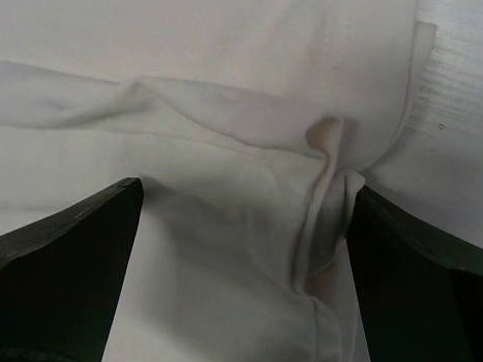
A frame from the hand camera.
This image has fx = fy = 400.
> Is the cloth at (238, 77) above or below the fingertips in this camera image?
above
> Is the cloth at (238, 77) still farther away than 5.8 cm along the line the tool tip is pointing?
no
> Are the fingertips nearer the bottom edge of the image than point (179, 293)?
no
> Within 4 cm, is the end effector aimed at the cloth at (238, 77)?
yes
